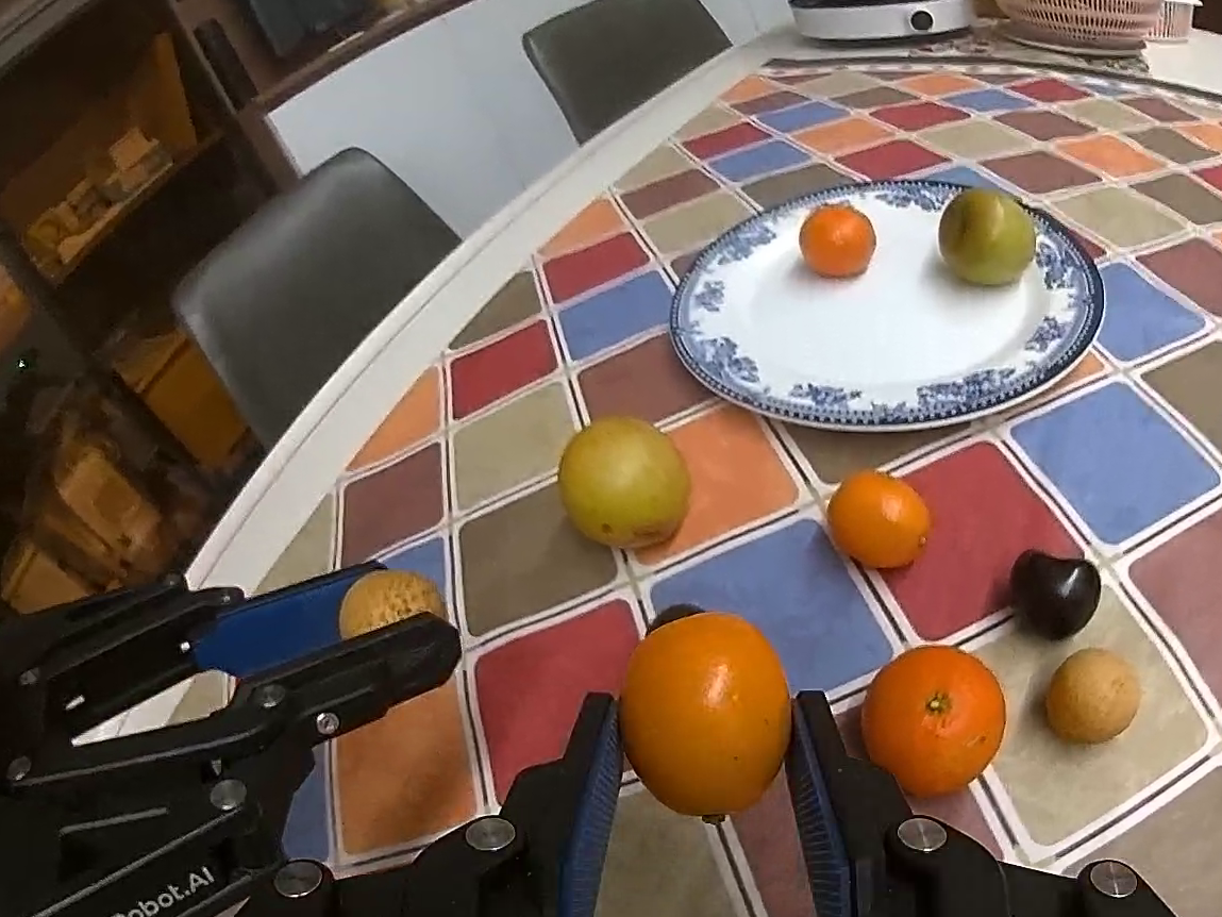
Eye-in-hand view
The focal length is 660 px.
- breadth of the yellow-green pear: 4.8cm
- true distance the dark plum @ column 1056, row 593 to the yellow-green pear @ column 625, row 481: 14.4cm
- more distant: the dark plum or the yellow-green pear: The yellow-green pear
